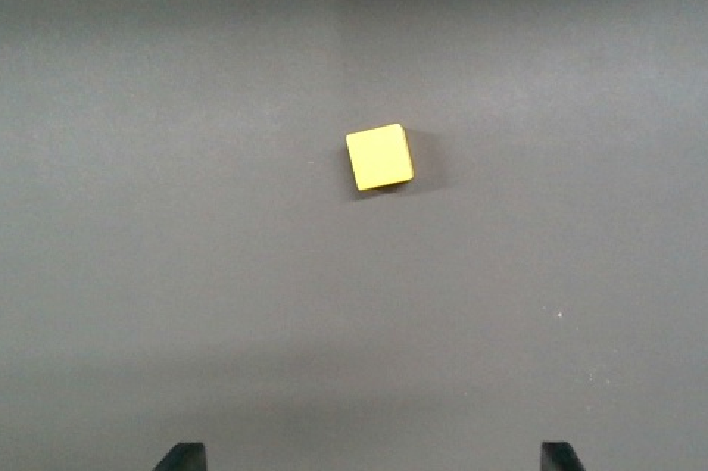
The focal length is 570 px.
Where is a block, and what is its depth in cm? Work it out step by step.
Pixel: (379, 156)
Opposite edges: (373, 128), (386, 186)
Span in pixels = sqrt((386 - 373)**2 + (186 - 128)**2) = 59 px
Actual span ~ 5.3 cm
Depth = focal length * actual span / span in pixels = 570 * 5.3 / 59 = 51.2 cm
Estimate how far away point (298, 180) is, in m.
0.56
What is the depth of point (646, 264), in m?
0.55
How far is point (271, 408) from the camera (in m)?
0.59
